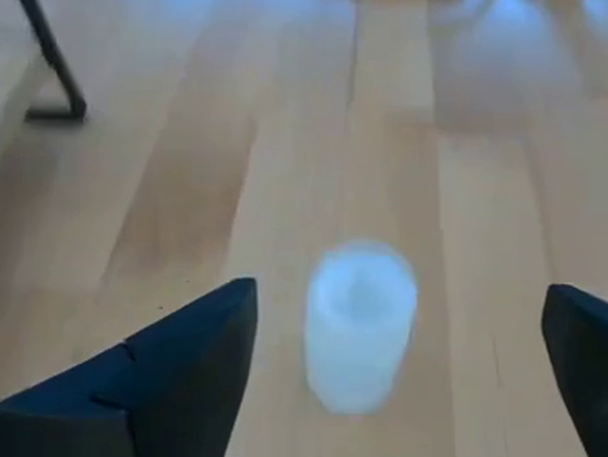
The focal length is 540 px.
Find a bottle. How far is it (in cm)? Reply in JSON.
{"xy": [357, 324], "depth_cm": 15.5}
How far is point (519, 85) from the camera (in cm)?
31.7
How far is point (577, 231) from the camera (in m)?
0.251
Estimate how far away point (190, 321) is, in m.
0.083
